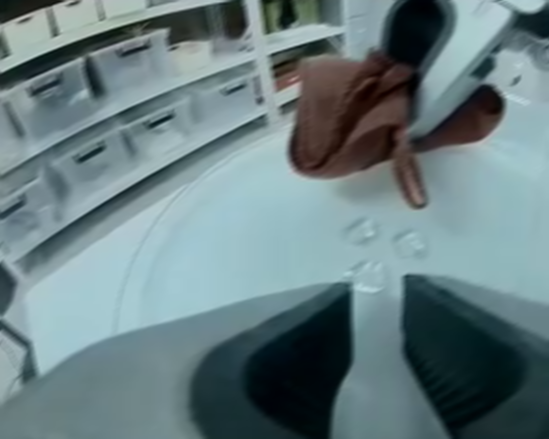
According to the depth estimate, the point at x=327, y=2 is 6.8 feet from the camera.
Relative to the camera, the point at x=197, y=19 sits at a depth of 6.3 feet.
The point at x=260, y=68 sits 6.0 feet from the camera.
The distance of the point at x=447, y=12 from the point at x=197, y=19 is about 7.9 feet.
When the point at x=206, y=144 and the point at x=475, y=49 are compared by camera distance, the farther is the point at x=206, y=144.
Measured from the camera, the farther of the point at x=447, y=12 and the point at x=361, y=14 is the point at x=361, y=14.
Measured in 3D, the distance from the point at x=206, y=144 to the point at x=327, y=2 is 5.5 feet.
